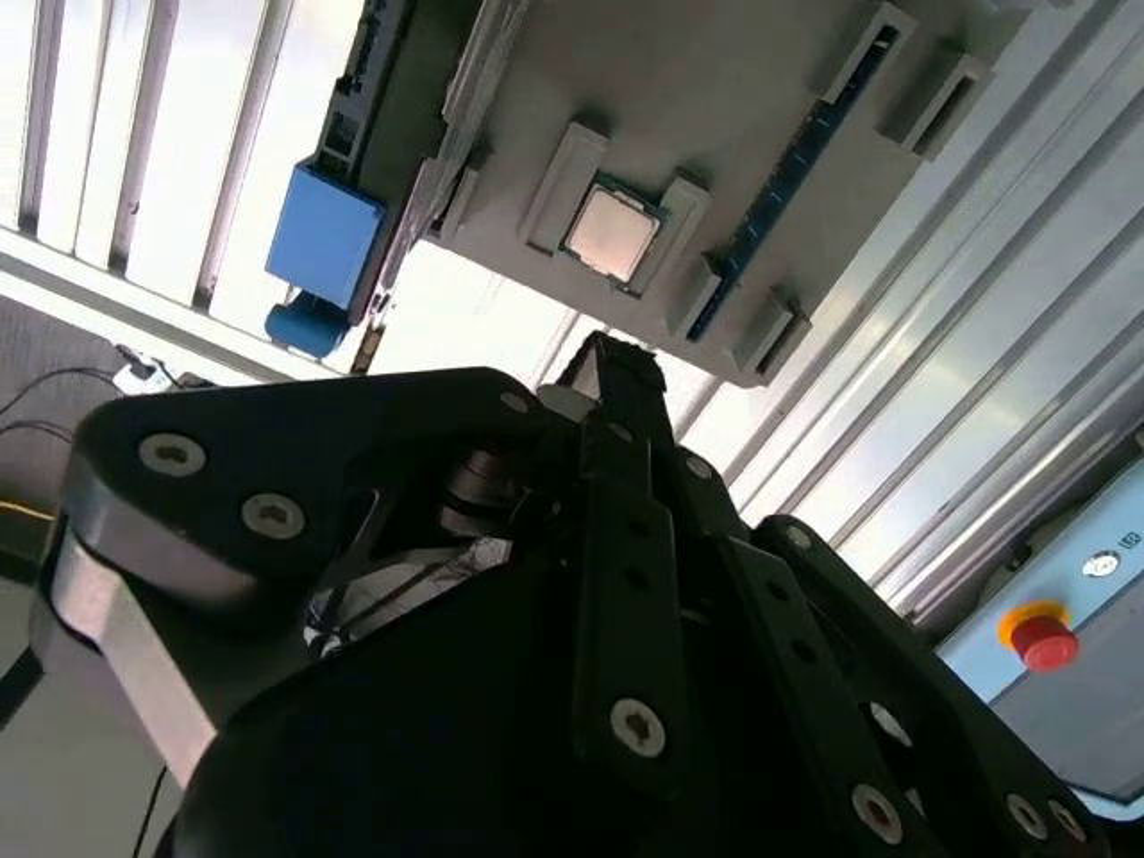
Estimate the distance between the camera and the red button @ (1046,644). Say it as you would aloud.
thirty-seven centimetres

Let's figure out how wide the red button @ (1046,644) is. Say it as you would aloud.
three centimetres

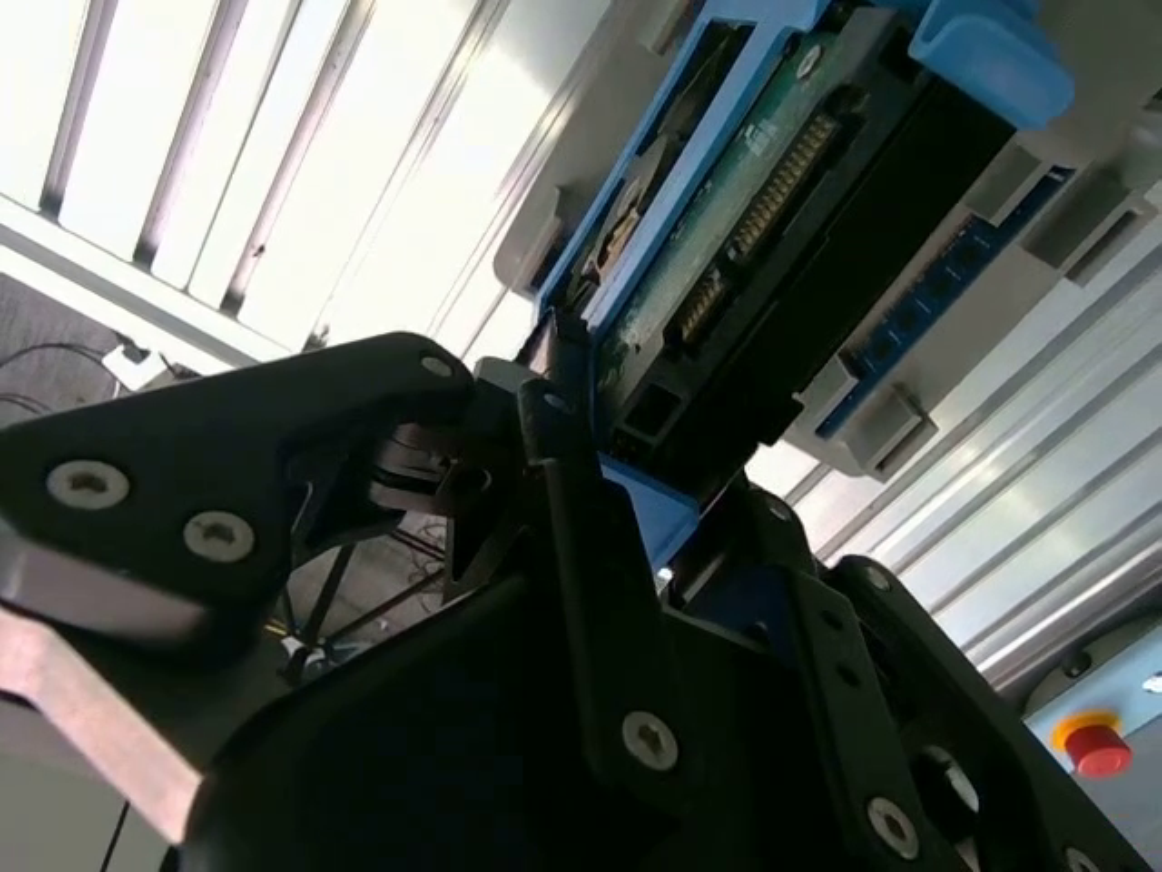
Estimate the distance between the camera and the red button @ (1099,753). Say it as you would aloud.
thirty-eight centimetres

